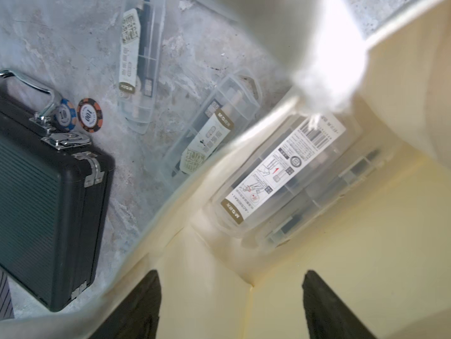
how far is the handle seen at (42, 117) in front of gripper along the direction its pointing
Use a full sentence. The fingertips would draw even with the handle seen at (42, 117) after a forward move of 19.3 centimetres.
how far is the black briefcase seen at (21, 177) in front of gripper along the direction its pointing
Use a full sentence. The fingertips would draw even with the black briefcase seen at (21, 177) after a forward move of 14.6 centimetres.
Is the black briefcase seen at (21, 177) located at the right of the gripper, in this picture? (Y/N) N
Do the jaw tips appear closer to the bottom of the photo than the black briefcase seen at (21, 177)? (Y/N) Y.
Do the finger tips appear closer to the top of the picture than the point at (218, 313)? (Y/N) Y.
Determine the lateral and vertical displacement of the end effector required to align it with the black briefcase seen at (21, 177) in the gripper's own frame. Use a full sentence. The in-plane displacement from the gripper axis to the black briefcase seen at (21, 177) amounts to 24.1 centimetres to the left and 4.1 centimetres down.
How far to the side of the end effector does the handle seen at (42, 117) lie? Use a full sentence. The TCP must translate sideways to align with the handle seen at (42, 117), by 23.3 centimetres to the left.
